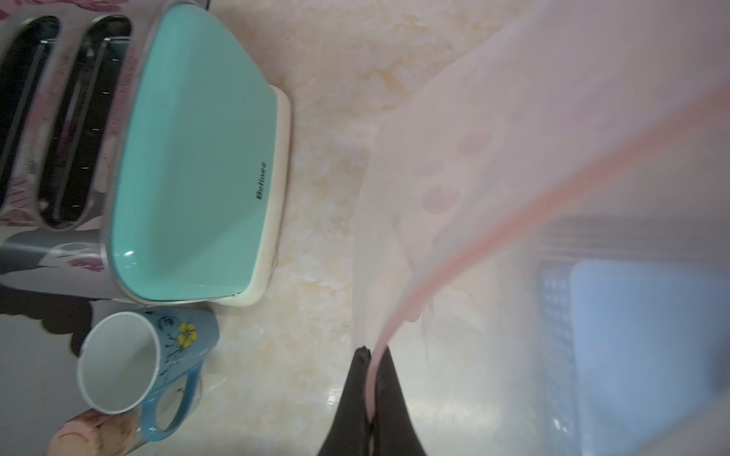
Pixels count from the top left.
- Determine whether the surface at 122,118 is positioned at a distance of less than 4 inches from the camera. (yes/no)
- no
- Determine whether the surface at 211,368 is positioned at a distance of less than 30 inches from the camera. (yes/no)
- yes
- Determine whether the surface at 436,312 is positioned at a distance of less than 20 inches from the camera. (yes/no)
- yes
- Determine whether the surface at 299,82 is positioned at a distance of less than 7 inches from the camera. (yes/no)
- no
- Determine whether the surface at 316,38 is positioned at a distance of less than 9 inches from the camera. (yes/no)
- no
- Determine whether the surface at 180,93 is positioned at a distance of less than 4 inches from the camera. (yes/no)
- no
